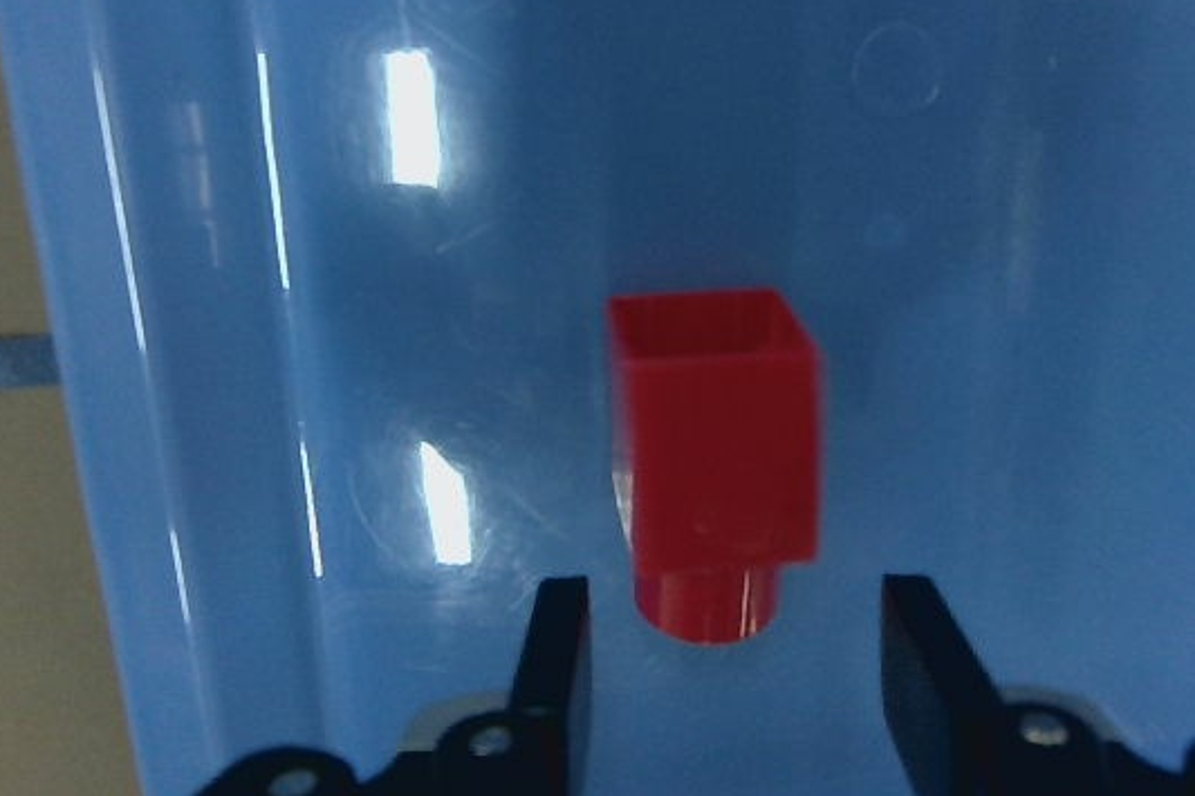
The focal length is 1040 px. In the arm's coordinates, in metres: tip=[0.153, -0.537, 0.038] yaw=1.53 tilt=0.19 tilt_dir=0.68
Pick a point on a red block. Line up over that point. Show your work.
Red block: at (709, 463)
Spot straight below the gripper: (692, 511)
Gap right in the picture ≈ -0.003 m
Gap up in the picture ≈ 0.027 m
Picture right, in the arm's axes = (cos(yaw), sin(yaw)) = (cos(1.53), sin(1.53)) = (0.041, 0.999)
Picture up, in the arm's axes = (-sin(yaw), cos(yaw)) = (-0.999, 0.041)
Move = gap right × picture right + gap up × picture up = -0.003 × (0.041, 0.999) + 0.027 × (-0.999, 0.041) = (-0.027, -0.002) m
Goal = tip + move = (0.153, -0.537) + (-0.027, -0.002) = (0.126, -0.539) m
Distance to move = √((-0.027)² + (-0.002)²) = 0.027 m
Lined up already (within 0.02 m)? 0.027 ≥ 0.02, so no
